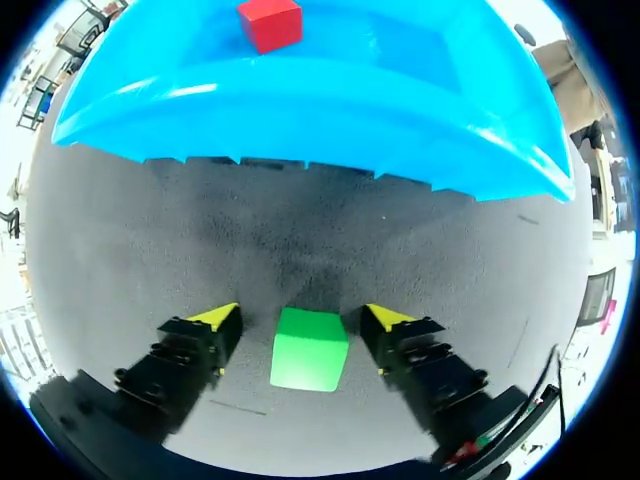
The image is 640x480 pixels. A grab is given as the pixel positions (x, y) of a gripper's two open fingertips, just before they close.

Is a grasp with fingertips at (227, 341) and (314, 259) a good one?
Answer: No

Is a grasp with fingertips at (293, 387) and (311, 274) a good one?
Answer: Yes

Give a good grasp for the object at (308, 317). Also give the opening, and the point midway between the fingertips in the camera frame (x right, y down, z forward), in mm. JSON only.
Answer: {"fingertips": [[257, 333], [359, 343]], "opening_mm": 52, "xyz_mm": [0, 53, 95]}

